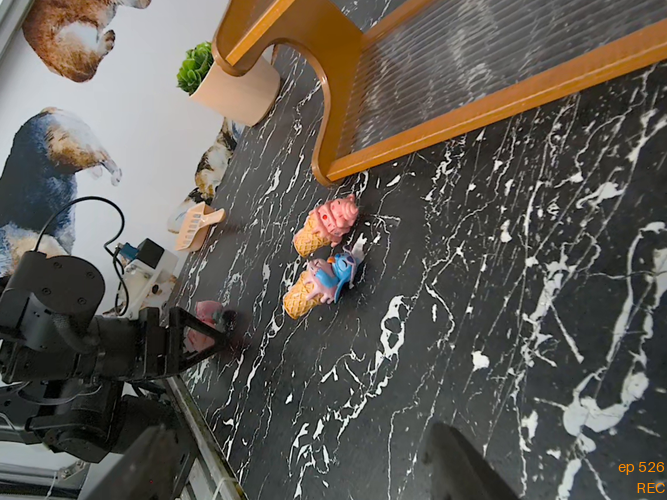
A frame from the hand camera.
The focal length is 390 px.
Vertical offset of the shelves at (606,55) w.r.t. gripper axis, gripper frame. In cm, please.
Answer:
6.8 cm up.
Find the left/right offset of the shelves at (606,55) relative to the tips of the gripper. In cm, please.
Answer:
16.7 cm right.
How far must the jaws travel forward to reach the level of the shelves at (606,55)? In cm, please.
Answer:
~17.2 cm.
